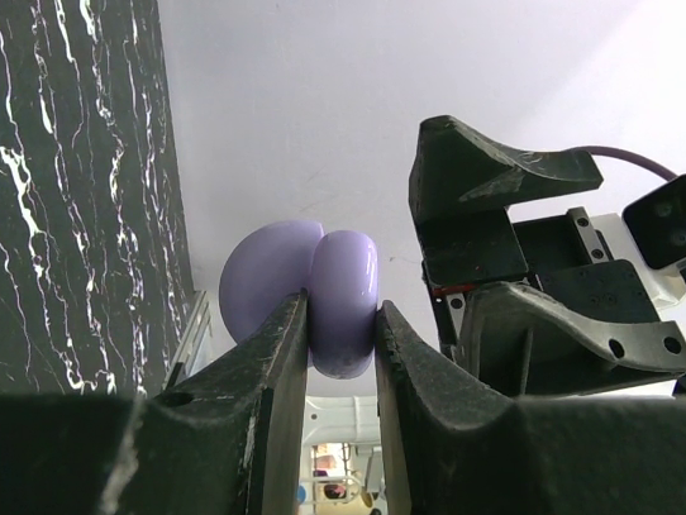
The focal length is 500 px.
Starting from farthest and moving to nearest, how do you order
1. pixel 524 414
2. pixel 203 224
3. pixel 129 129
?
pixel 203 224
pixel 129 129
pixel 524 414

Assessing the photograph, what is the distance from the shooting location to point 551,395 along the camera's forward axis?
0.703 ft

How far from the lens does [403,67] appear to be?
709 millimetres

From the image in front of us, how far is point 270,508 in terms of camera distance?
81 millimetres

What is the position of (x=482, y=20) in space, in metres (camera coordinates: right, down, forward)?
(0.199, -0.336, 0.690)

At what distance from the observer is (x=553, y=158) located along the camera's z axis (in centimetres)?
25.3

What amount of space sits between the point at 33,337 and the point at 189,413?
31.8 centimetres

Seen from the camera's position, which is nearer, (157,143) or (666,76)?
(157,143)

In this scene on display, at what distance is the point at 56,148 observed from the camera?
0.363 metres

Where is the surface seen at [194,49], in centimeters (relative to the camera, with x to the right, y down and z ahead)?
(-20.7, -28.9, 68.1)

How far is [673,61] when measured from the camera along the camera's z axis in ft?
2.366

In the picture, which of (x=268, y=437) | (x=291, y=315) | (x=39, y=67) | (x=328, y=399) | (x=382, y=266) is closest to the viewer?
(x=268, y=437)

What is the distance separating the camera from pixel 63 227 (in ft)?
1.218

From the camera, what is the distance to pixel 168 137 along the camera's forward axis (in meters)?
0.670

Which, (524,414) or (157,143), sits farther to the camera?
(157,143)

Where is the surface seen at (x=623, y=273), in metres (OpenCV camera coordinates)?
(0.139, 0.008, 0.243)

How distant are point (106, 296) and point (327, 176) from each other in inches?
15.95

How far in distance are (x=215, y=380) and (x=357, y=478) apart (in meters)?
2.896

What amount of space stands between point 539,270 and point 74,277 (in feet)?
1.107

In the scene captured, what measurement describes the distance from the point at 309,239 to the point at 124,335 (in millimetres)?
402

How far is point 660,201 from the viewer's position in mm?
259

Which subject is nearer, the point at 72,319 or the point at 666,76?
the point at 72,319

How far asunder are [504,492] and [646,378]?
0.213 meters
